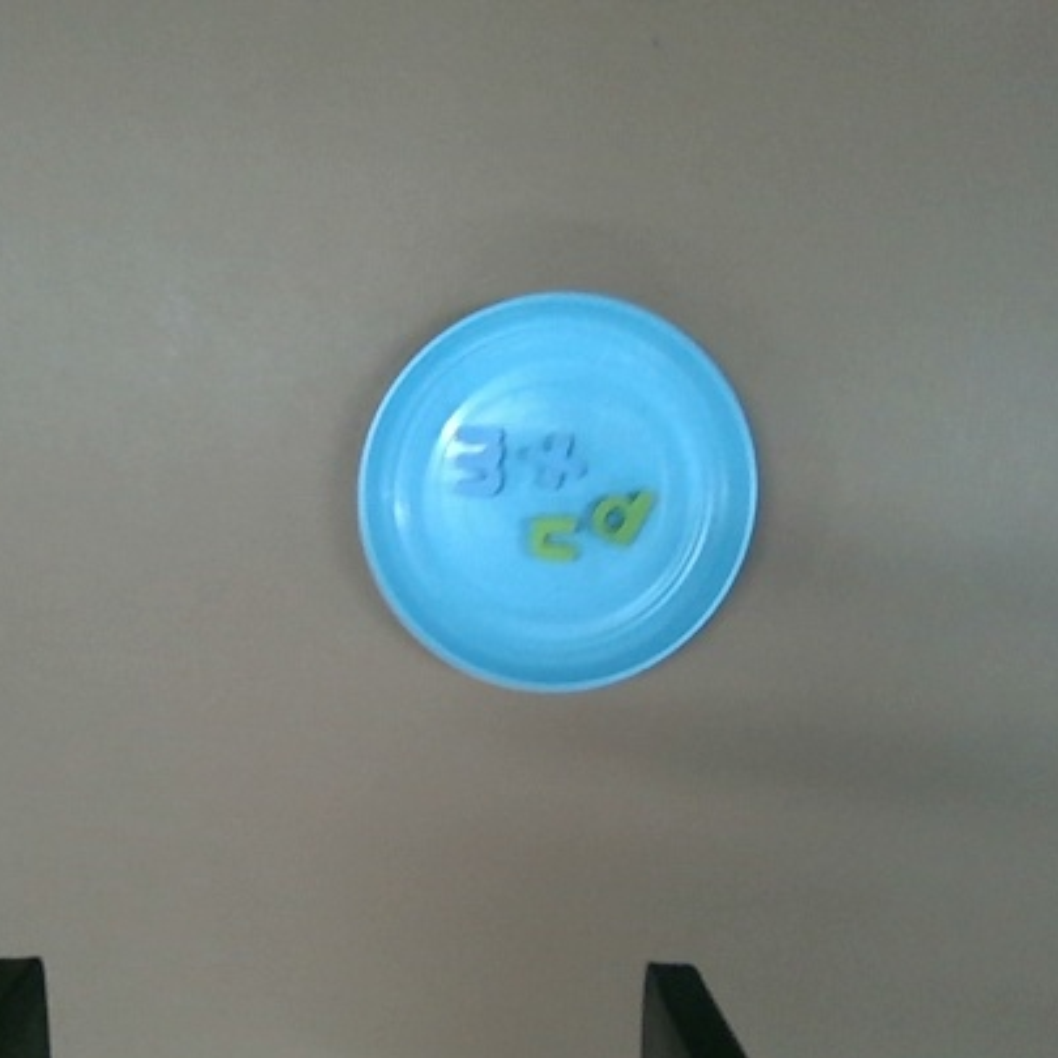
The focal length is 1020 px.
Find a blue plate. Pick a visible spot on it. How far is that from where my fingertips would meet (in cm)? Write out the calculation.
Where the fingertips would meet: pixel (344, 1021), depth ~ 16.4 cm
Blue plate: pixel (560, 481), depth ~ 52.9 cm
Ahead = object depth - fingertip depth = 52.9 - 16.4 = 36.5 cm
Right of the fingertips ~ 9.0 cm
Down from the fingertips ~ -14.4 cm
Straight-line distance = sqrt(ahead**2 + right**2 + down**2) = sqrt(36.5**2 + 9.0**2 + (-14.4)**2) = 40.3 cm
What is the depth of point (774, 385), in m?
0.516
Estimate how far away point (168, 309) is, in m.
0.535
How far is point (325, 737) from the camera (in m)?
0.573
